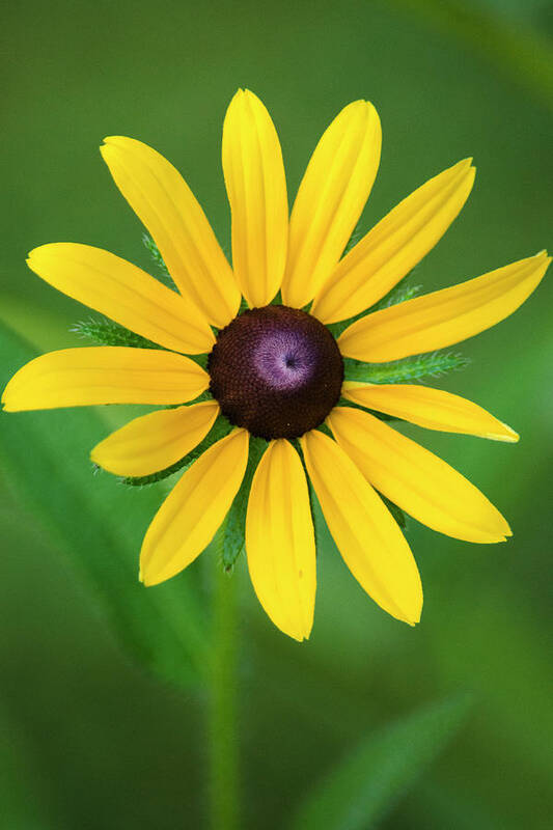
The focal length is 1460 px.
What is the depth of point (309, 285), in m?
0.178
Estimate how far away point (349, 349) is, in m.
0.178
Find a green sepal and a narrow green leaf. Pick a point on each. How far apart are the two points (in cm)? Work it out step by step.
Green sepal: at (239, 510), depth ≈ 17.3 cm
Narrow green leaf: at (405, 368), depth ≈ 17.7 cm
Difference in the image plane ≈ 2.6 cm
Depth difference = 17.7 - 17.3 = 0.4 cm
Straight-line distance = √(difference in the image plane² + depth difference²) = √(2.6² + 0.4²) = 2.6 cm
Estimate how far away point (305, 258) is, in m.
0.176
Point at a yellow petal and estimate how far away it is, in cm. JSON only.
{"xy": [256, 197], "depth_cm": 17.3}
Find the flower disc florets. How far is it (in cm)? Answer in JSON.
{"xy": [276, 371], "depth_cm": 17.6}
